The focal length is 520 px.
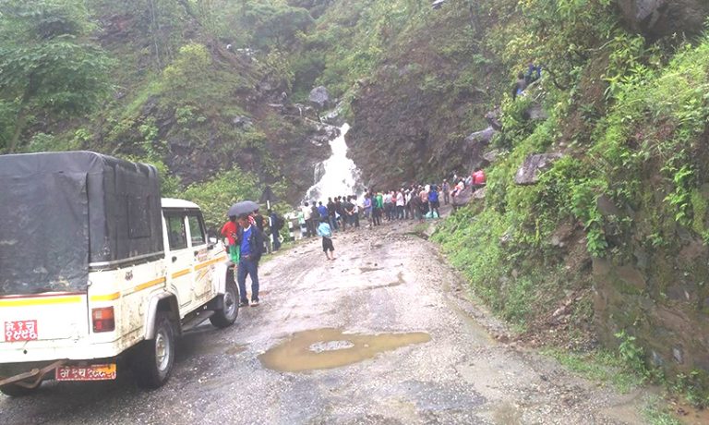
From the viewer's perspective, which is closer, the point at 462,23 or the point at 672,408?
the point at 672,408

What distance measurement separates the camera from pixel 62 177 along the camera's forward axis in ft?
18.2

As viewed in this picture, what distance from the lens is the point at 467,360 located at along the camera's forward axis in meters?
6.34

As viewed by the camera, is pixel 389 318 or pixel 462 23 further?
pixel 462 23

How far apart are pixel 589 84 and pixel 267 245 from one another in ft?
47.5

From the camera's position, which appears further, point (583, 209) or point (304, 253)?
point (304, 253)

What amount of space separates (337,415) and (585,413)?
2.25 meters

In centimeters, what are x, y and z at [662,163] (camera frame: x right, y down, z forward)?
(281, -45, 479)

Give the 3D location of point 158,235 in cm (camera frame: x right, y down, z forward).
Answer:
(-250, 29, 667)

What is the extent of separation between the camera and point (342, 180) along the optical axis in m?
34.7

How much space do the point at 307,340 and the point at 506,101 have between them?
9483 mm

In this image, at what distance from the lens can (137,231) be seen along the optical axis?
240 inches

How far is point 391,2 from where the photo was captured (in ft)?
137

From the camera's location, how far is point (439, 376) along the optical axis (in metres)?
5.86

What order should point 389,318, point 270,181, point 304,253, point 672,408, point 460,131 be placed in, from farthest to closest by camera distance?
point 270,181, point 460,131, point 304,253, point 389,318, point 672,408

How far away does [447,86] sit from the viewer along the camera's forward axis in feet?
105

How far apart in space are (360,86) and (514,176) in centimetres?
2854

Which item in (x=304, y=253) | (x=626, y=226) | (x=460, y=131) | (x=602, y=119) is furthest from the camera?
(x=460, y=131)

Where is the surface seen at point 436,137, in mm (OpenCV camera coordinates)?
(4971, -4578, 31891)

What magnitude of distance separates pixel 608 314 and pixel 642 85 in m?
2.62

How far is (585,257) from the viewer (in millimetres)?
6969

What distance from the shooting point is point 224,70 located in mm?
41500

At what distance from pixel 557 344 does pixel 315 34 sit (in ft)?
165
